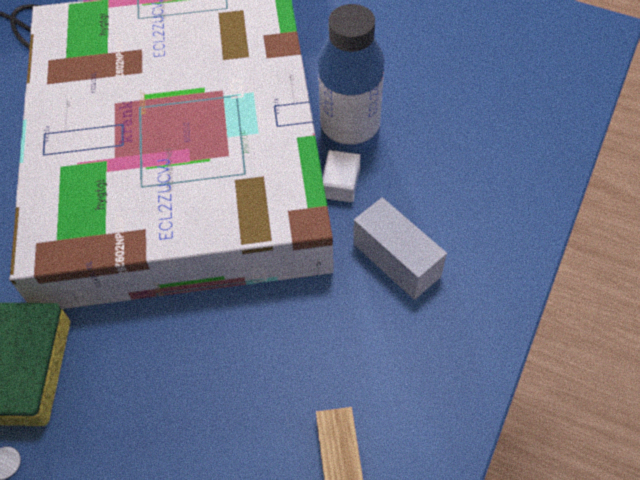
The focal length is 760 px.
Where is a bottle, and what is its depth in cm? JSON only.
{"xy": [351, 81], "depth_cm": 50.2}
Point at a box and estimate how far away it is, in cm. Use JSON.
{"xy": [165, 152], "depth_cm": 51.6}
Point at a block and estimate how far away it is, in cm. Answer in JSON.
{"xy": [398, 248], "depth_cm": 49.1}
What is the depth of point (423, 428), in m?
0.461
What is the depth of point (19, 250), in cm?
47.8
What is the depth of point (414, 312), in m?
0.502
